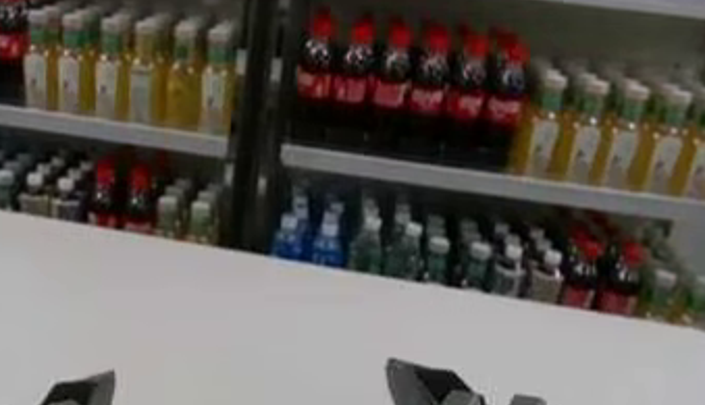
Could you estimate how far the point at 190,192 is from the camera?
1502 millimetres

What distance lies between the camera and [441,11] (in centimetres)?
152.8

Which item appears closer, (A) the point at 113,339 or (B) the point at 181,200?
(A) the point at 113,339

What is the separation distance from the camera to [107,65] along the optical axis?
4.309 feet

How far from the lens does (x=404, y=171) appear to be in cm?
134.2

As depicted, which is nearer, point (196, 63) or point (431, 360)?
point (431, 360)

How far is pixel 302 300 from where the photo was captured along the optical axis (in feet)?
1.897

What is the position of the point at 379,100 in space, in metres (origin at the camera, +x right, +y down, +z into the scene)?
(0.044, -0.192, 1.347)

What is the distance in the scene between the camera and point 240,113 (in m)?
1.240

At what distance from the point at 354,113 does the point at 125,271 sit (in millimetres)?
847

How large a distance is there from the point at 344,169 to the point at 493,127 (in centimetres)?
29.1

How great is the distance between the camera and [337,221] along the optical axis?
4.792 feet

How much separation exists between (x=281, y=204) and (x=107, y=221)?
1.233ft

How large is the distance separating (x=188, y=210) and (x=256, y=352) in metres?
1.014

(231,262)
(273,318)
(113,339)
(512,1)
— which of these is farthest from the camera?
(512,1)

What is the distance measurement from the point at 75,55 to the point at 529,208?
40.60 inches

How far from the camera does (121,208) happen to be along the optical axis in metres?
1.391

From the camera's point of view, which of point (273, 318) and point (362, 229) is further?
point (362, 229)

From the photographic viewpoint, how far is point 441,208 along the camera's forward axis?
162.5cm

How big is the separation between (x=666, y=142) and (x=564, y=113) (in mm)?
187

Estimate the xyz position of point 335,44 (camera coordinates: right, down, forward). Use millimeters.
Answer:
(-38, -299, 1339)

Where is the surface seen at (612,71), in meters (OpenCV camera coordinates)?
(0.504, -0.257, 1.481)

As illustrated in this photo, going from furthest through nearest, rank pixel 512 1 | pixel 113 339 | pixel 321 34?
1. pixel 512 1
2. pixel 321 34
3. pixel 113 339
